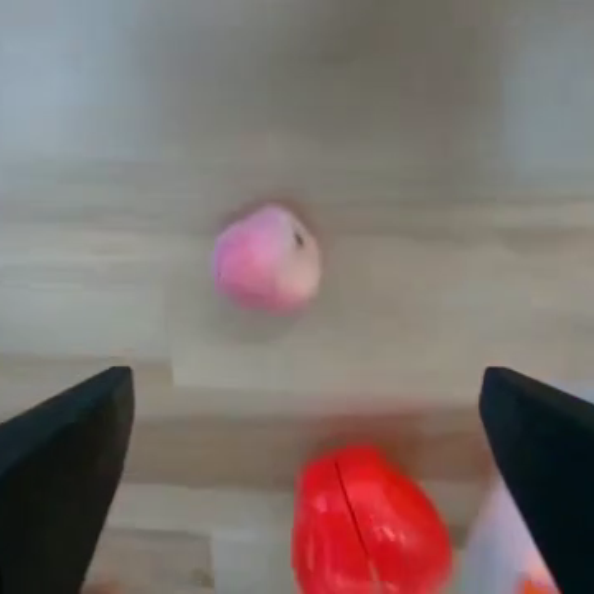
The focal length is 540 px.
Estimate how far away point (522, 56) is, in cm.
14.4
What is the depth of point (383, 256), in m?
0.18
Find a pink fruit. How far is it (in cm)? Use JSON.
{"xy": [264, 256], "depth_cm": 15.8}
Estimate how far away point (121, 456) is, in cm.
9.9
